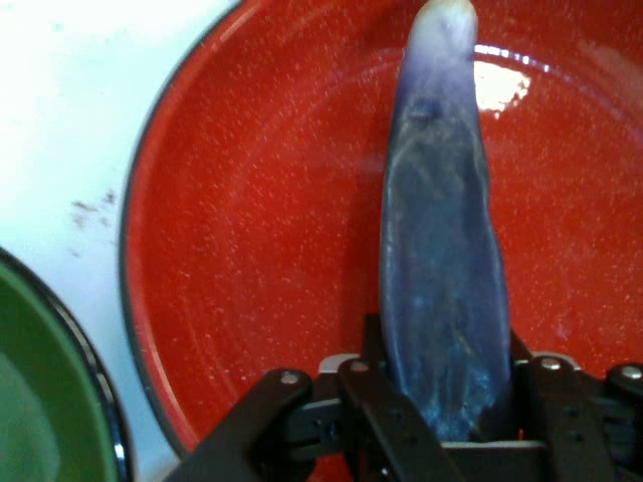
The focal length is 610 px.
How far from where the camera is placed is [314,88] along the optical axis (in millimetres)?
246

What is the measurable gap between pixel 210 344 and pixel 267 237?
46 mm

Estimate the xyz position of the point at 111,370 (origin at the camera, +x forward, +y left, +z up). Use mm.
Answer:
(223, 77, -47)

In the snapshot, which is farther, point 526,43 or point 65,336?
point 526,43

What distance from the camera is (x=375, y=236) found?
0.233 metres

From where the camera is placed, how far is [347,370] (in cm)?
13.4

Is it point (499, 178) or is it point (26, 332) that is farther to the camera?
point (499, 178)

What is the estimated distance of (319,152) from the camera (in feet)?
0.794

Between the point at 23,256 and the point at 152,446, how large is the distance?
8.8 cm

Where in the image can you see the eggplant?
(441,280)

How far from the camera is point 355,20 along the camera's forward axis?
0.237 meters

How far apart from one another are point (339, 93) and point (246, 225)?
67 millimetres

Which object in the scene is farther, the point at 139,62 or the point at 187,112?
the point at 139,62

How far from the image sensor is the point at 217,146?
23.0cm

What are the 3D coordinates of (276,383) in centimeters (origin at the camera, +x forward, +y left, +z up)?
(13.3, 1.0, -3.1)

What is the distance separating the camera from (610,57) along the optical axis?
242mm

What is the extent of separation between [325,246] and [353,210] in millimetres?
18

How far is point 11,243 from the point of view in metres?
0.237
